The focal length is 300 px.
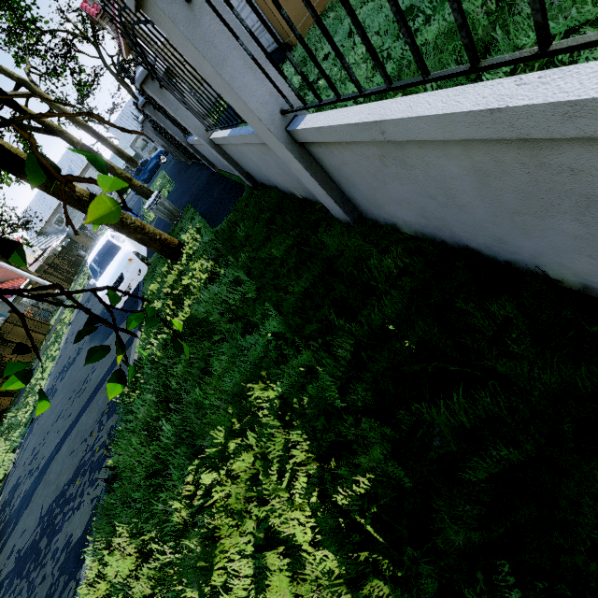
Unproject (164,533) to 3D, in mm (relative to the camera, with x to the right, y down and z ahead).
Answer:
(-1254, 2189, 2797)

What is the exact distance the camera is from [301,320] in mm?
3275

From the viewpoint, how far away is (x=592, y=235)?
4.14 feet

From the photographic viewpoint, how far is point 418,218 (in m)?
2.31

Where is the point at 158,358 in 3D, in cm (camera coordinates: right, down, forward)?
(-234, 99, 497)

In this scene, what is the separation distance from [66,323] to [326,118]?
20.7 metres

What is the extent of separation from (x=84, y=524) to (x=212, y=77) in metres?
5.91

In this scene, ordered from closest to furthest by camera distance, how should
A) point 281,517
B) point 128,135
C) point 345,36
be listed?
point 281,517 → point 345,36 → point 128,135

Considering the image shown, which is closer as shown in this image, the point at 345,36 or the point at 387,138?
the point at 387,138

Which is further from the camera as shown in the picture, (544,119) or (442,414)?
(442,414)

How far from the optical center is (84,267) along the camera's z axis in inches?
1174

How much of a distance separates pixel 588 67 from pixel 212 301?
443cm

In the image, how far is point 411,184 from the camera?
1.94 m

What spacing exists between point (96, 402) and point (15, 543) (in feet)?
9.14

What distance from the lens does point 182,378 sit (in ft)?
13.9

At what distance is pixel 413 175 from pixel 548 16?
2.08 meters

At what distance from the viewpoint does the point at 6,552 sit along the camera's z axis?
19.5ft

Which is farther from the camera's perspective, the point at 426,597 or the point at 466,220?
the point at 466,220

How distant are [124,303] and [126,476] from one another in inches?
266

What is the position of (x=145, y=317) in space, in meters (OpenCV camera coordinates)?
(-0.83, 0.10, 1.62)

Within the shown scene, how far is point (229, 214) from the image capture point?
6355 millimetres

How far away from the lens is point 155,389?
4762 mm

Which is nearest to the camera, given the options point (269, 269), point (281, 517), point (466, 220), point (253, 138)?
point (466, 220)
